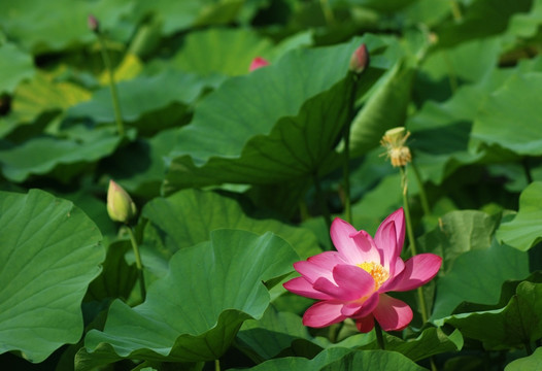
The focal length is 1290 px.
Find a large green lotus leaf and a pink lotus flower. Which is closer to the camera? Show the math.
Large green lotus leaf: at (270, 122), depth ≈ 229.2 cm
Pink lotus flower: at (363, 276), depth ≈ 160.3 cm
Comparison: 160.3 < 229.2
Closer: pink lotus flower
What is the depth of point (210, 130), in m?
2.33
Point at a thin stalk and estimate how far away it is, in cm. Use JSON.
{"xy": [411, 236], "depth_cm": 184.0}
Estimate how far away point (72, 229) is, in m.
1.88
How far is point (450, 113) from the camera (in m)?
2.58
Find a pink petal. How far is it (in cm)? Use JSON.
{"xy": [398, 228], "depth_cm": 168.2}
